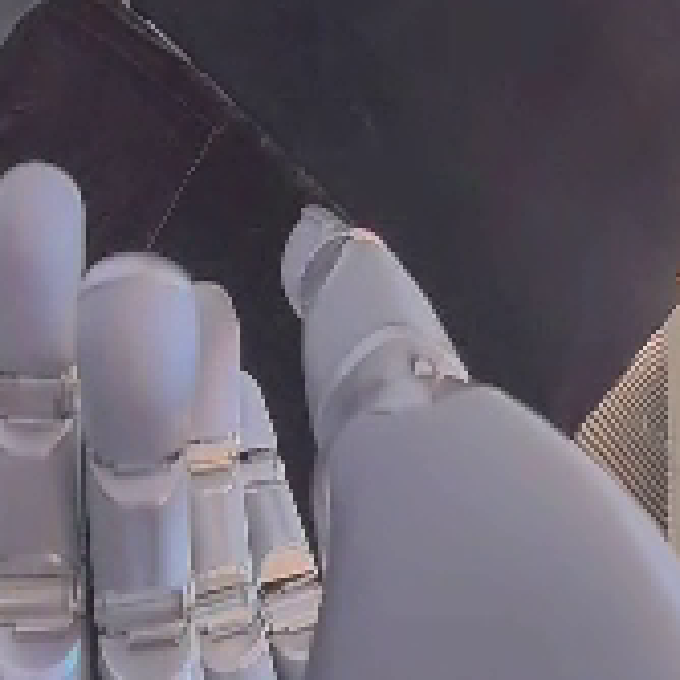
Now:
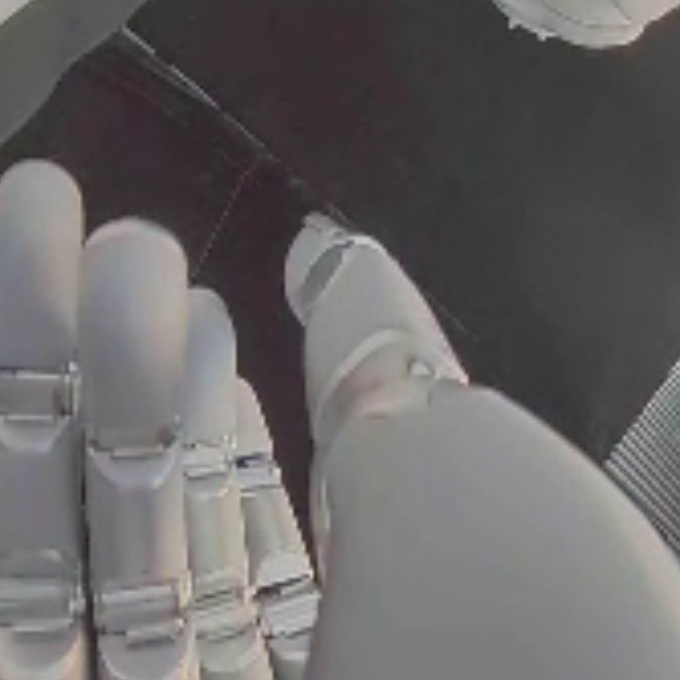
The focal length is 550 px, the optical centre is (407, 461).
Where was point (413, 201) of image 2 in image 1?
[383, 169]
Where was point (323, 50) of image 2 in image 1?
[300, 12]
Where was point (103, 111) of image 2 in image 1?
[70, 61]
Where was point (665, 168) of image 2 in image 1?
[640, 154]
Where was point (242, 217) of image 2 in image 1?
[211, 175]
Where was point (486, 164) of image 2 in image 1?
[459, 137]
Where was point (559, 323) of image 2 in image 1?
[526, 301]
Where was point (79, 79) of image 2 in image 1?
[52, 28]
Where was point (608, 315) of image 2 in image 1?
[576, 296]
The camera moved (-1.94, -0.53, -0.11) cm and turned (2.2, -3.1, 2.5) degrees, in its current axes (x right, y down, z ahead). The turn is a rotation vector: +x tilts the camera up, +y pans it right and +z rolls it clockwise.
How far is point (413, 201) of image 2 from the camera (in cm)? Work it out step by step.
Match in image 1: (383, 169)
Lens distortion: too large to triangulate
Depth ≈ 95.5 cm
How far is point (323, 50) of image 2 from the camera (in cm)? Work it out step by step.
Match in image 1: (300, 12)
Lens distortion: too large to triangulate
Depth ≈ 82.7 cm
